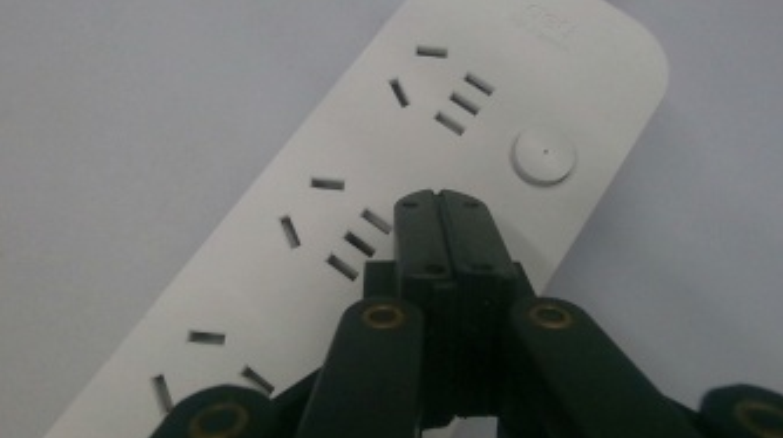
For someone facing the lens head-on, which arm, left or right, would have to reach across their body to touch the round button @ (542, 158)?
Right
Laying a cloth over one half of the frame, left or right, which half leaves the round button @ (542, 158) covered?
Right
